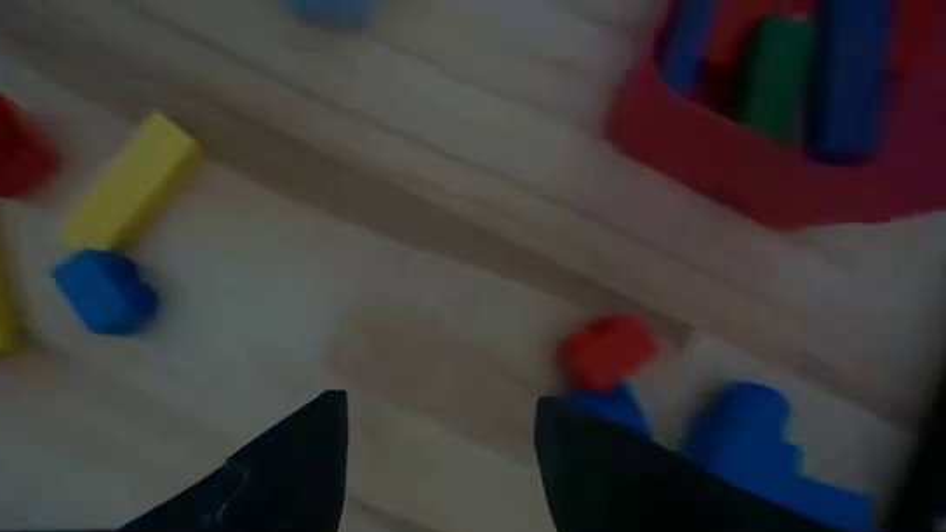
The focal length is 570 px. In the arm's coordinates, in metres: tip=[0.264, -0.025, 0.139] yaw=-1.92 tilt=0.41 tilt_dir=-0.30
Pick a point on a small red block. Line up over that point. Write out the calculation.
Small red block: pixel (609, 348)
Where the gripper would land: (426, 371)
Error right in the image ≈ 0.074 m
Error up in the image ≈ 0.011 m
Image right, in the arm's axes = (cos(yaw), sin(yaw)) = (cos(-1.92), sin(-1.92)) = (-0.342, -0.940)
Image up, in the arm's axes = (-sin(yaw), cos(yaw)) = (0.940, -0.342)
Move = error right · image right + error up · image up = 0.074 · (-0.342, -0.940) + 0.011 · (0.940, -0.342) = (-0.015, -0.073) m
Goal = tip + move = (0.264, -0.025) + (-0.015, -0.073) = (0.249, -0.098) m
Length of the move = √((-0.015)² + (-0.073)²) = 0.075 m
Lined up to begin with (within 0.02 m)? 0.075 ≥ 0.02, so no
